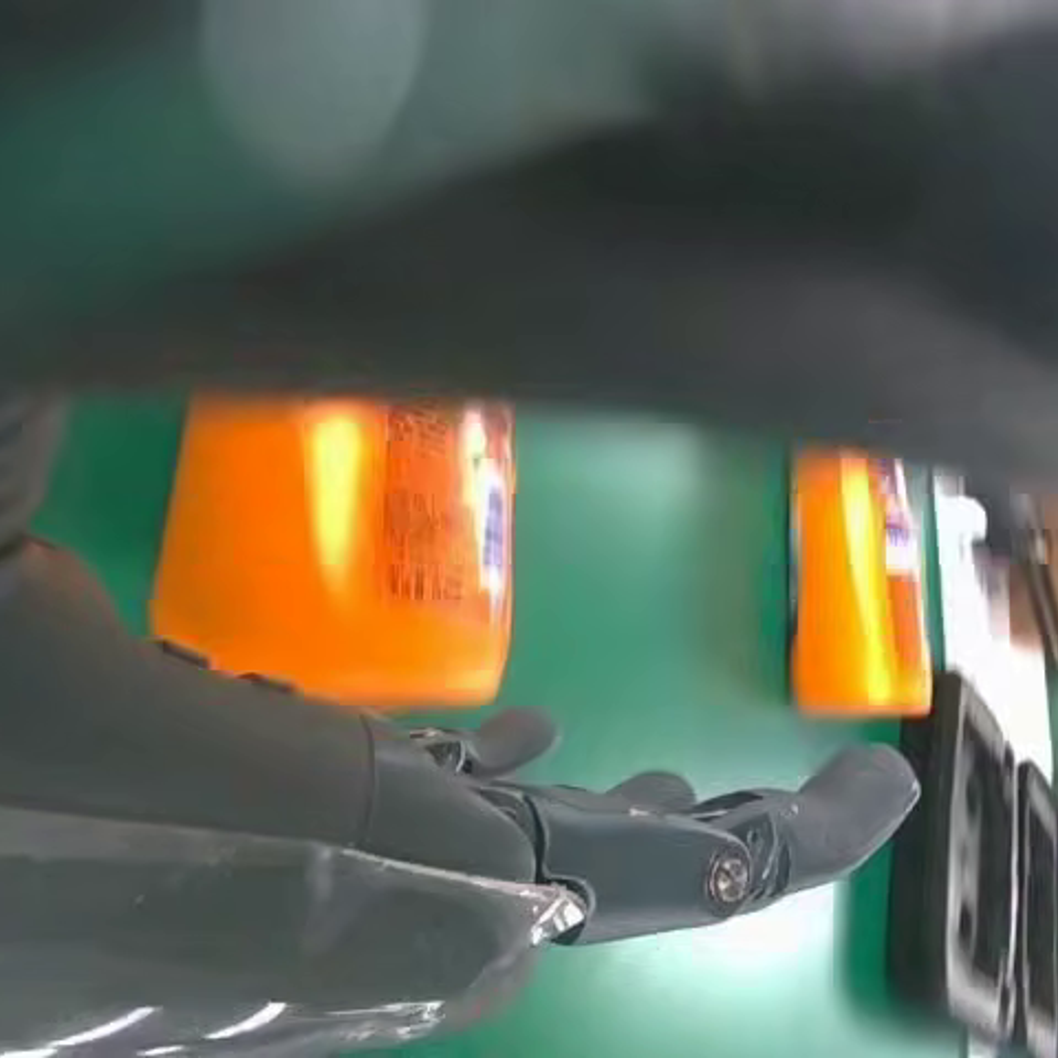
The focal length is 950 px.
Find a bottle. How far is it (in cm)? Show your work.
Position in the image: (858, 633)
Edge pixels: (794, 583), (920, 583)
Span in pixels = 920 − 794 = 126 px
Actual span ≈ 7.9 cm
Depth = focal length × actual span ÷ span in pixels = 950 × 7.9 ÷ 126 = 59.6 cm
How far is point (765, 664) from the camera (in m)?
0.56
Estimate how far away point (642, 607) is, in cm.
45.3
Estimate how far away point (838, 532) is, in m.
0.56
